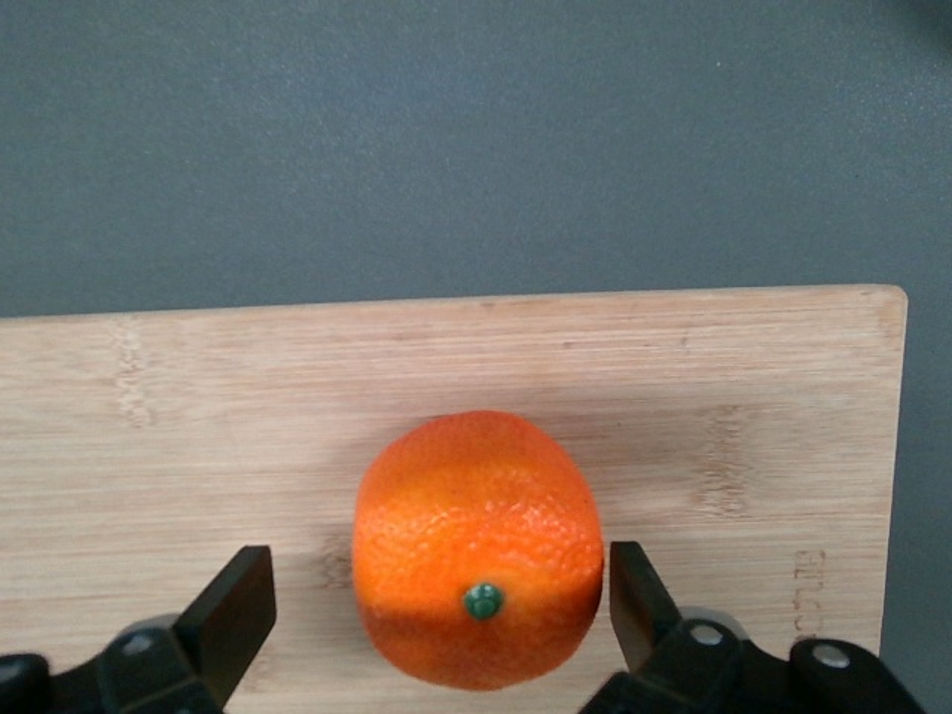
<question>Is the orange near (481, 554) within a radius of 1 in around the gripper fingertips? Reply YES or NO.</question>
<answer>NO.</answer>
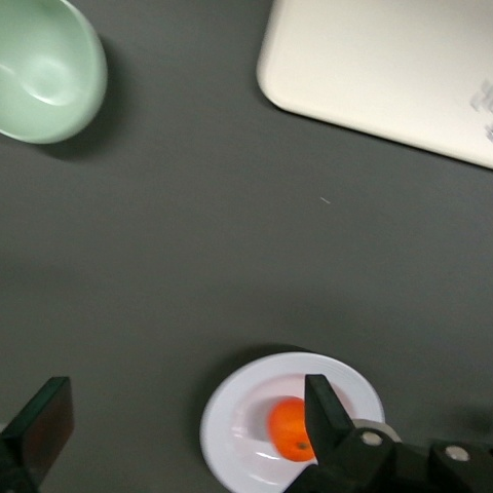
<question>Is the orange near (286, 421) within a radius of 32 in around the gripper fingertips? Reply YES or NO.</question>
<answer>YES.</answer>
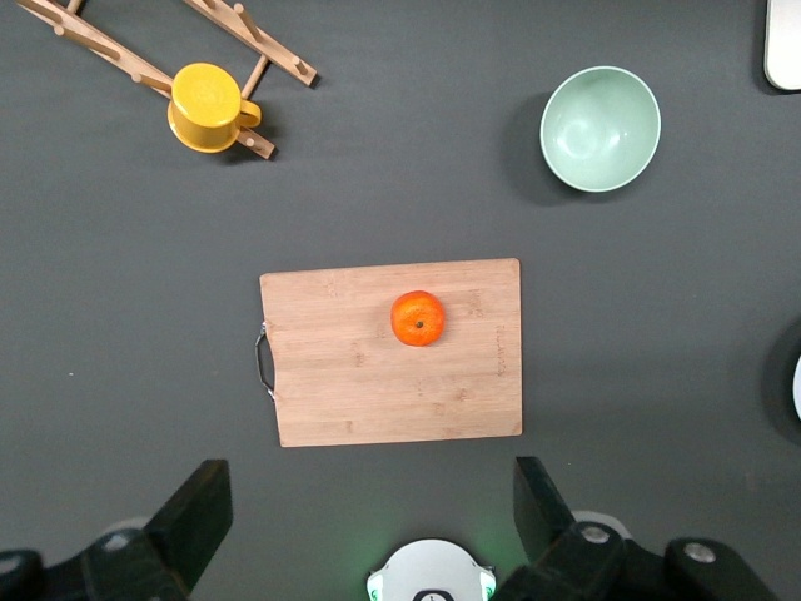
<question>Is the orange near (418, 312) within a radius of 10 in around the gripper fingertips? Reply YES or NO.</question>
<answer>NO.</answer>
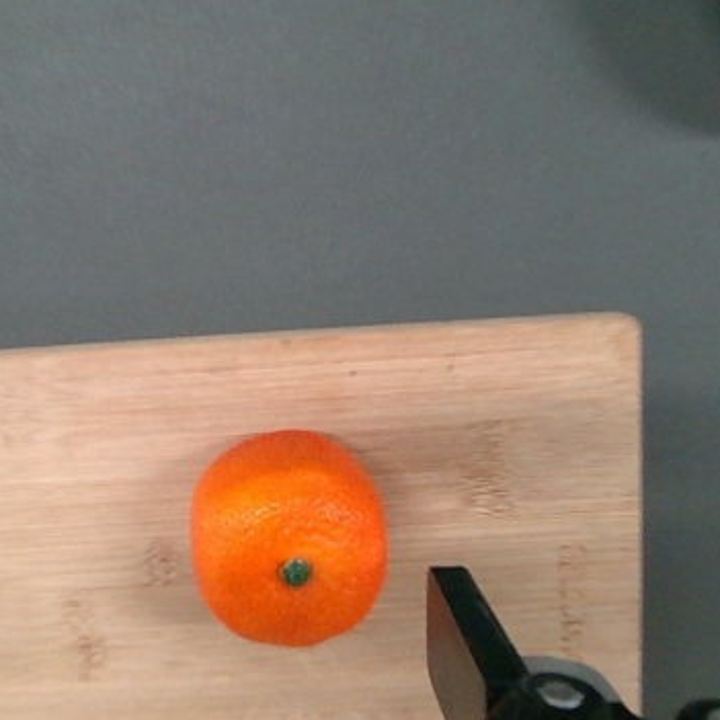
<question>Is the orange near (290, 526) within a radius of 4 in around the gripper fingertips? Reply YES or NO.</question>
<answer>YES.</answer>
